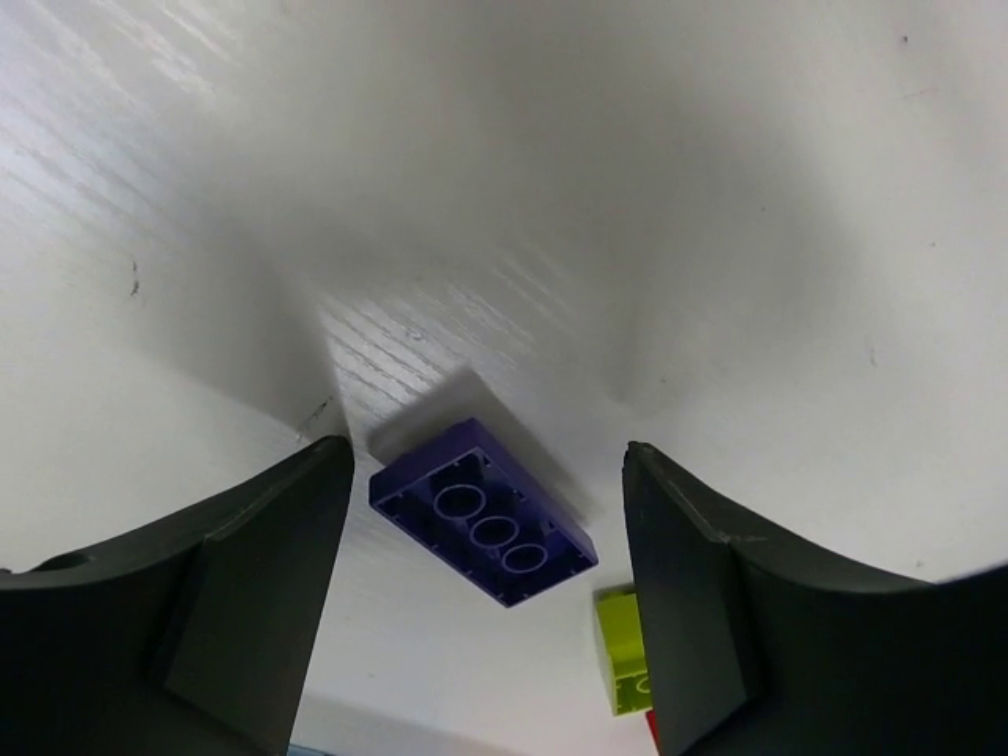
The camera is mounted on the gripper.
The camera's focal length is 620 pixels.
Operator: To line the dark blue lego at [460, 495] up vertically with the yellow-green lego at [615, 607] in the picture, must the dark blue lego at [460, 495] slide to the left?
A. no
B. yes
Robot: A.
Operator: Scanning the photo from left to right, which object comes up first: the yellow-green lego at [615, 607] or the dark blue lego at [460, 495]?
A. the dark blue lego
B. the yellow-green lego
Robot: A.
